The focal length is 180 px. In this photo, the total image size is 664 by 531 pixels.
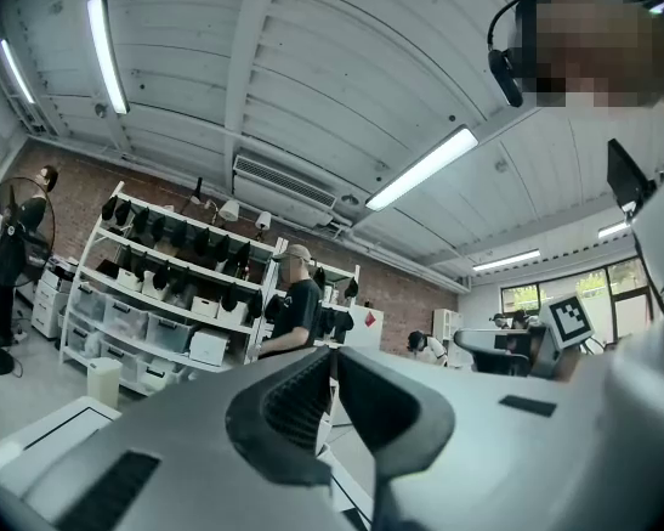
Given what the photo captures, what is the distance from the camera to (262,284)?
1.90 metres

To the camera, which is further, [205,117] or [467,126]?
[205,117]

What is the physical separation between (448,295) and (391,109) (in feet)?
15.34

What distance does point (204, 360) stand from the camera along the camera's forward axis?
1.47 metres

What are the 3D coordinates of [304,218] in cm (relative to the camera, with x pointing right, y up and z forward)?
(-42.5, 71.8, 269.4)

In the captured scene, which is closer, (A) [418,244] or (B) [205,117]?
(B) [205,117]

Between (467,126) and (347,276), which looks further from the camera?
(347,276)

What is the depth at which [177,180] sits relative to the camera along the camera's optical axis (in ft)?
7.00

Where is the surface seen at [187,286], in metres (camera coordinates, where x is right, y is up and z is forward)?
(-1.445, -0.223, 1.556)

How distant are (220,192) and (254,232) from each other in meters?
0.82

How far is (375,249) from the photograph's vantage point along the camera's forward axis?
3046mm

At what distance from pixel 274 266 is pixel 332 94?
5.901 feet

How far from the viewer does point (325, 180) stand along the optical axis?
7.617ft

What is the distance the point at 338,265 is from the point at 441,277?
2.35 meters

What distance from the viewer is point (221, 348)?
1.57m

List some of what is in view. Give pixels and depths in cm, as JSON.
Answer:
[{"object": "person", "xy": [295, 306], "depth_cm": 113.1}]

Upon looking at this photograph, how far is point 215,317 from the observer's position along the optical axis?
1.62 m

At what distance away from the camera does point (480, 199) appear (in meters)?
1.96
